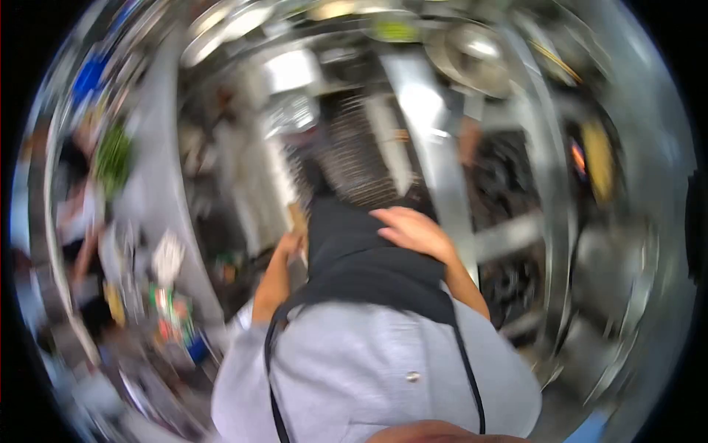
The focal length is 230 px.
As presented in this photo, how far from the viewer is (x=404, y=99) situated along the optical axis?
1.832 ft

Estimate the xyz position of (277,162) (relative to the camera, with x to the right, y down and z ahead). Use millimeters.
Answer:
(-505, -401, 1310)

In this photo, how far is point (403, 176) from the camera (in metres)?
1.181

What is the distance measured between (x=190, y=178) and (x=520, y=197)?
1208mm

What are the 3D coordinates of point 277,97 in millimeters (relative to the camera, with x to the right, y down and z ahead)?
(-419, -675, 982)

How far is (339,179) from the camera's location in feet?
4.364

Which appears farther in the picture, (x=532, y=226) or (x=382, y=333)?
(x=532, y=226)

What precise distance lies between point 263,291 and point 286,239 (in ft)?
0.815

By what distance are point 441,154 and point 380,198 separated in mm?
750

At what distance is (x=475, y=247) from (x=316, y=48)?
102.9cm

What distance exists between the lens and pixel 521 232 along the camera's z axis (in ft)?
2.010

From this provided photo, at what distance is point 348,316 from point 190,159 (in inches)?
35.86

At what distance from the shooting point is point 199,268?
53.8 cm

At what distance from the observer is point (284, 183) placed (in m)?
1.306

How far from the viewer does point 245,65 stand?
1152 millimetres

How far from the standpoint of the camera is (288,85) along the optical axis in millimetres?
1413

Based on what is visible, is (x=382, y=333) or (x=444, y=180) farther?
(x=444, y=180)

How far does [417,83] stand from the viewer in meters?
0.548

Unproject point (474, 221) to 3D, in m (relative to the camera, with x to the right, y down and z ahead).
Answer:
(0.353, -0.017, 0.622)

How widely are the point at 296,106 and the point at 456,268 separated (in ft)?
3.206
